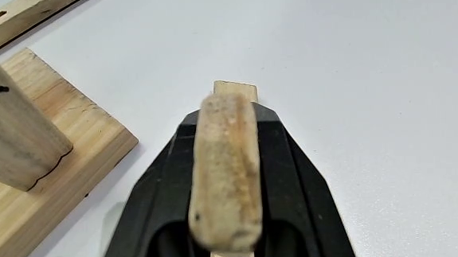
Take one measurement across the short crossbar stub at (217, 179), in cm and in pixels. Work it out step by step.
Actual span ≈ 1.7 cm
Opposite edges: (192, 179), (260, 179)
Span in the image = 260 − 192 = 68 px
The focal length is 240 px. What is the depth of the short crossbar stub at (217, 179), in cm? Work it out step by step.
Depth = focal length × actual span / span in the image = 240 × 1.7 / 68 = 6.0 cm
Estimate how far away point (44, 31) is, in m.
0.250
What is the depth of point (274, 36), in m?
0.228
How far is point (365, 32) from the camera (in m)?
0.225
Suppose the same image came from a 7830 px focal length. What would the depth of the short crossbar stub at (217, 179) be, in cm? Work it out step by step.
Depth = focal length × actual span / span in the image = 7830 × 1.7 / 68 = 195.8 cm
